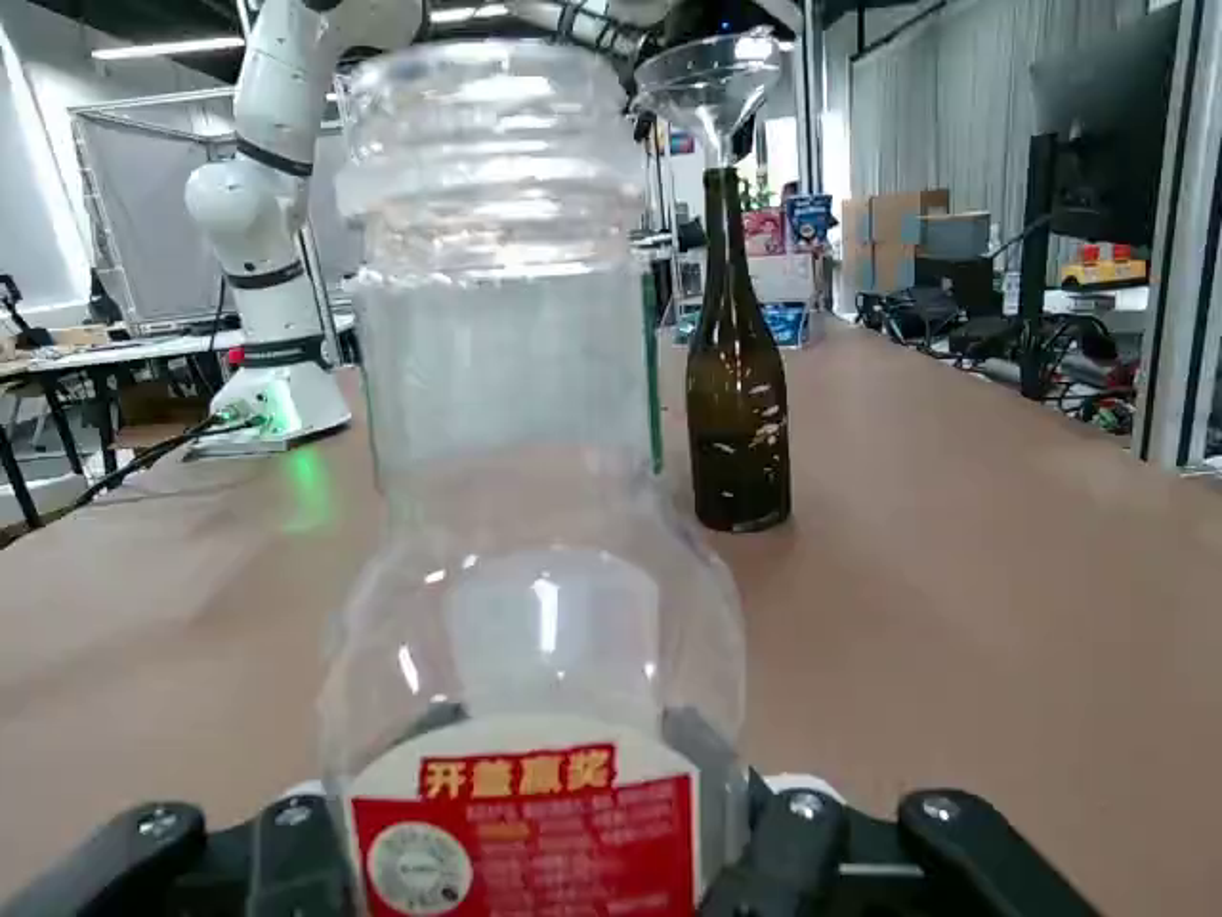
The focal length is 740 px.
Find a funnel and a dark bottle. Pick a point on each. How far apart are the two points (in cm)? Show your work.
Funnel: pixel (707, 85), depth ≈ 53.0 cm
Dark bottle: pixel (736, 371), depth ≈ 60.1 cm
Gap in the image plane ≈ 20.1 cm
Depth gap = 60.1 - 53.0 = 7.1 cm
Total distance = √(gap in the image plane² + depth gap²) = √(20.1² + 7.1²) = 21.3 cm
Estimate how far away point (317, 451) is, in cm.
104.2
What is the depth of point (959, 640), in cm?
45.1
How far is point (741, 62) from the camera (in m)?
0.522
